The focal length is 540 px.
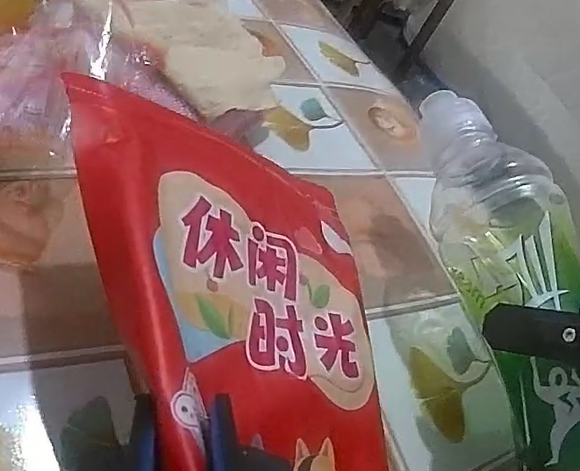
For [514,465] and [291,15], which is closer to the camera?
[514,465]

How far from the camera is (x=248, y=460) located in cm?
9.2

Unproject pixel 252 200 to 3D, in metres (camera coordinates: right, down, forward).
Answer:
(-0.012, -0.012, 0.177)

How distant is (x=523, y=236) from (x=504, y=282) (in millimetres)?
21

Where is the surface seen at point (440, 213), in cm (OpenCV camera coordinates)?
(7.0, -1.1, 24.5)

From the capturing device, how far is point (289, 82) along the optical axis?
0.39 meters

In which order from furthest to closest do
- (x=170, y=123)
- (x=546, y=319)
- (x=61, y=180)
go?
(x=61, y=180) > (x=546, y=319) > (x=170, y=123)

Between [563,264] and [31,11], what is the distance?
33.9 cm

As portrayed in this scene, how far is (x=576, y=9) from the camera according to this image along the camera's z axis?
1388mm

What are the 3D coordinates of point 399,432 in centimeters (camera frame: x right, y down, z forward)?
(5.2, 8.6, 22.6)

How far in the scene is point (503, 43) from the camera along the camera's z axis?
63.76 inches

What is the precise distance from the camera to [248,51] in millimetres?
317

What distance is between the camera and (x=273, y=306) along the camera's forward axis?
163mm

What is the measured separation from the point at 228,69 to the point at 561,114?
148.6 centimetres

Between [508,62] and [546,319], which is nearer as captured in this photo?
[546,319]

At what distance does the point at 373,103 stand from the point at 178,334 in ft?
1.11

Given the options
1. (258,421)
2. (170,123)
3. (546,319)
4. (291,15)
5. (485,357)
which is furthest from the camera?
(291,15)

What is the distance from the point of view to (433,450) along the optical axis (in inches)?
8.99

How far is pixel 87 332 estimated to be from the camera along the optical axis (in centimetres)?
19.2

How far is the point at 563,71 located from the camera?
144.3 cm

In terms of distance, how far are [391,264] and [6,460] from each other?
0.725 feet

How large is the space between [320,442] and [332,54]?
0.37 metres

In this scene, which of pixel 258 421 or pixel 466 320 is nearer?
pixel 258 421
